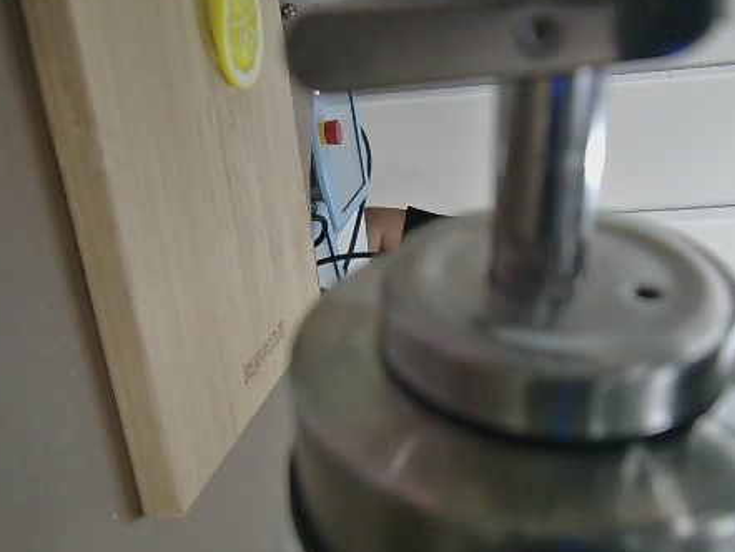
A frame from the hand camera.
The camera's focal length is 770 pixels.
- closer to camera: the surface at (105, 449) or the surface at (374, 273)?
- the surface at (374, 273)
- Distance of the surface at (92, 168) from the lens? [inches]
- roughly 10.7 inches
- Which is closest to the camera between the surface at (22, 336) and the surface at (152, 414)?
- the surface at (22, 336)
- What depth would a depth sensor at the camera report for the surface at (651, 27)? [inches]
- roughly 5.0 inches
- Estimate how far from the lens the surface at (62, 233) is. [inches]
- roughly 10.7 inches
